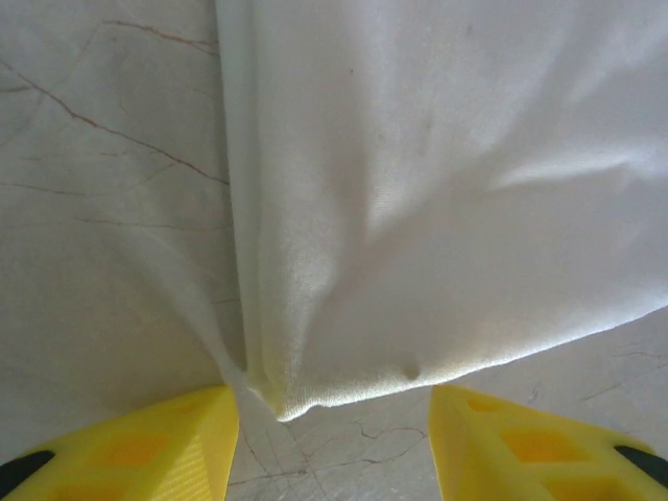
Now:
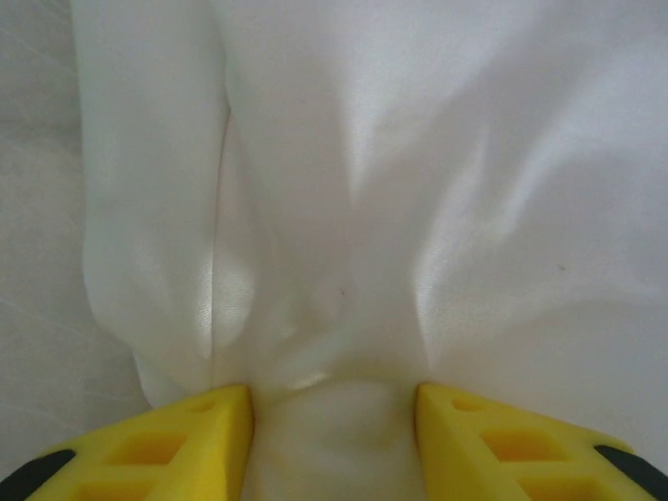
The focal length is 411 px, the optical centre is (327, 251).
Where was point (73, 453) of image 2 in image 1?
on the gripper
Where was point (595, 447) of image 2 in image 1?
on the gripper
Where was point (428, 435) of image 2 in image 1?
on the gripper
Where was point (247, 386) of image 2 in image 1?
on the gripper
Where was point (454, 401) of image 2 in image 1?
on the gripper
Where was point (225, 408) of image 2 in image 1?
on the gripper
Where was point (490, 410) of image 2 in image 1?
on the gripper
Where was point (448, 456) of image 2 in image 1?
on the gripper
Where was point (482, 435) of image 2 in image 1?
on the gripper
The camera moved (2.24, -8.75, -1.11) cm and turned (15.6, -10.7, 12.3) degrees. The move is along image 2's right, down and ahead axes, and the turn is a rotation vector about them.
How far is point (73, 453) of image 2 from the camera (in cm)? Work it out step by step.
In image 1: it moves with the camera, so can't triangulate
Depth by eye ≈ 6.3 cm
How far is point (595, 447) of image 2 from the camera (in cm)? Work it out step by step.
In image 1: it moves with the camera, so can't triangulate
Depth by eye ≈ 6.2 cm
